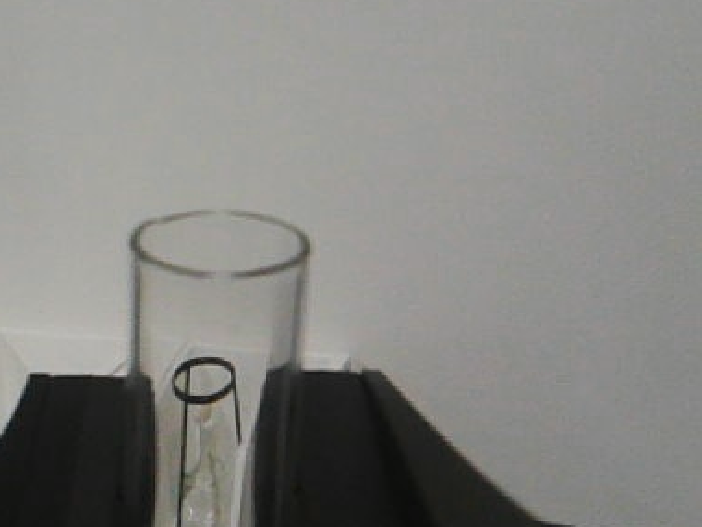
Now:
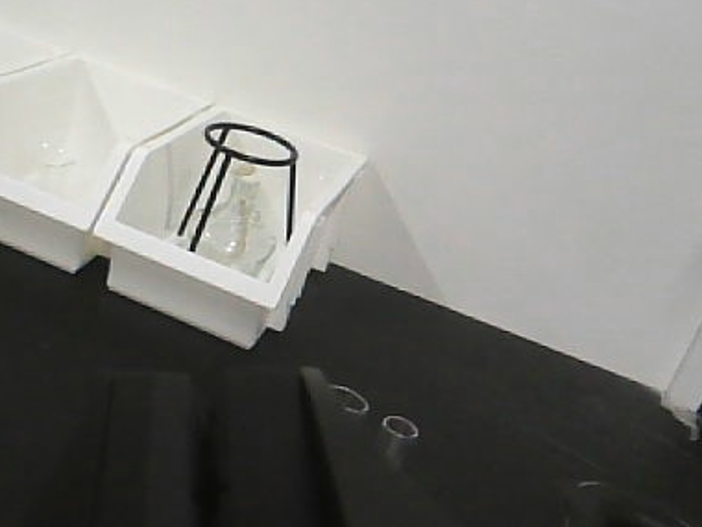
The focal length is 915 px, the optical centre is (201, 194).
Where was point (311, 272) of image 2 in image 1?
hidden
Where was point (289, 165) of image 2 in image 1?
[232, 391]
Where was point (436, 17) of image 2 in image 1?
[367, 170]
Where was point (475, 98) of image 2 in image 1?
[445, 249]
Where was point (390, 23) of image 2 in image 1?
[319, 192]
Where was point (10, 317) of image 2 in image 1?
out of view
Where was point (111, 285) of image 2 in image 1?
out of view
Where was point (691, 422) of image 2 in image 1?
out of view
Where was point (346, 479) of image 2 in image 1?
on the gripper
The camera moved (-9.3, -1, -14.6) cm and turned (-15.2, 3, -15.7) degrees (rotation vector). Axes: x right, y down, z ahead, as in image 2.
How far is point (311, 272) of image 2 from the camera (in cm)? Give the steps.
Match in image 1: hidden, so can't triangulate
Depth by eye ≈ 86.6 cm
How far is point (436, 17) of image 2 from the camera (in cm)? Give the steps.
Match in image 1: (367, 170)
Lens distortion: small
With the camera's turn undone = (367, 170) rotated by (15.2, -3, 15.7) degrees = (358, -34)
Parallax in x = 358 - 436 = -78 px
Pixels from centre = 358 - 201 = 157 px
Depth = (focal length * move right - pixels from centre * move ahead) / parallax = (915 * (-9.3) - 157 * (-14.6)) / (-78) = (-8509.5 - (-2292.2)) / (-78) = -6217.3 / (-78) = 79.7 cm
